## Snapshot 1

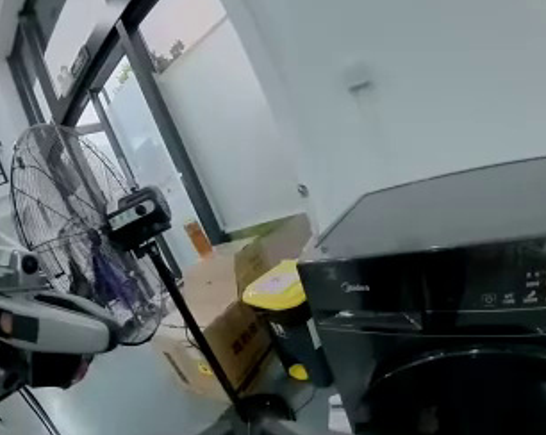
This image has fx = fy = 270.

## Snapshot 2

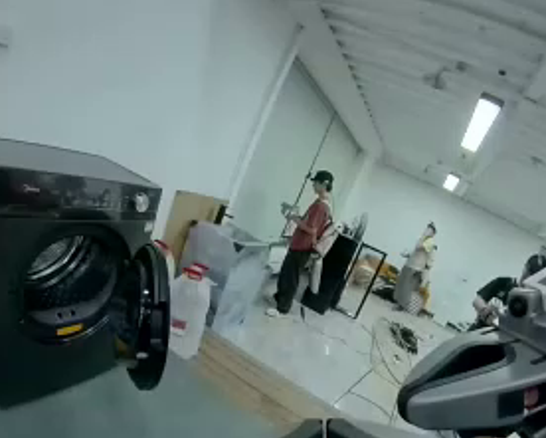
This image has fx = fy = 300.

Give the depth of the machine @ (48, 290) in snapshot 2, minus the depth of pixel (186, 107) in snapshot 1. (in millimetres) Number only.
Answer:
-824
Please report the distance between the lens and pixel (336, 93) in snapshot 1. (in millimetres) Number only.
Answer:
1048
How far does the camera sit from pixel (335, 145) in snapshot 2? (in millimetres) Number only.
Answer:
4735
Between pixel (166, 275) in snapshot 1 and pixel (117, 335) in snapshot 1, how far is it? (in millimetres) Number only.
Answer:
758
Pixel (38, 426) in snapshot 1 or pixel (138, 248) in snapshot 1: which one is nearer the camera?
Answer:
pixel (138, 248) in snapshot 1
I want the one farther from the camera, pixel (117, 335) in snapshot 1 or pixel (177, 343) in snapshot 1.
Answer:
pixel (177, 343) in snapshot 1
